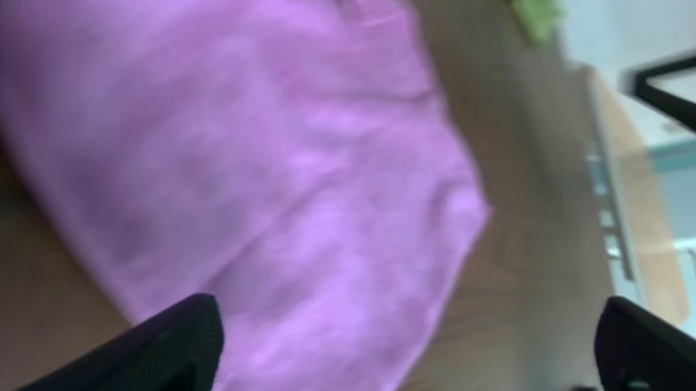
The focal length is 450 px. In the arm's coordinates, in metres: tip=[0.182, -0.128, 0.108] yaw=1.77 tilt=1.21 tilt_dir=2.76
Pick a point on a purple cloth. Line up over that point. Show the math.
Purple cloth: pixel (215, 99)
Going straight down, the gripper lands at: (123, 333)
Gap right in the image ≈ 0.011 m
Gap up in the image ≈ 0.103 m
Image right, in the arm's axes = (cos(yaw), sin(yaw)) = (cos(1.77), sin(1.77)) = (-0.198, 0.980)
Image up, in the arm's axes = (-sin(yaw), cos(yaw)) = (-0.980, -0.198)
Move = gap right · image right + gap up · image up = 0.011 · (-0.198, 0.980) + 0.103 · (-0.980, -0.198) = (-0.103, -0.010) m
Target = tip + move = (0.182, -0.128) + (-0.103, -0.010) = (0.079, -0.138) m
Distance to move = √((-0.103)² + (-0.010)²) = 0.103 m
Lined up before moving (within 0.02 m)? 0.103 ≥ 0.02, so no
